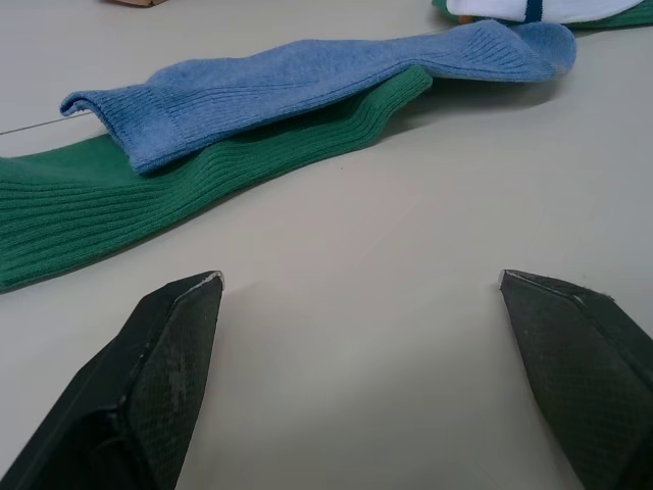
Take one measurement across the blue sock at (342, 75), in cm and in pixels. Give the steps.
Actual span ≈ 19.9 cm
Endpoints: (108, 130), (562, 25)
Span in the image = √((562 − 108)² + (130 − 25)²) = 466 px
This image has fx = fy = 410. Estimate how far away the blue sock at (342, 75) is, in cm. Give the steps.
Distance = focal length × actual span ÷ span in the image = 410 × 19.9 ÷ 466 = 17.5 cm
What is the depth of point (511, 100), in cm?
18.2
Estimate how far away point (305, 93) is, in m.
0.16
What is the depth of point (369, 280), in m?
0.12
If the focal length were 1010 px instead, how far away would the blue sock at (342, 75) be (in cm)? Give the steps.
Distance = focal length × actual span ÷ span in the image = 1010 × 19.9 ÷ 466 = 43.1 cm
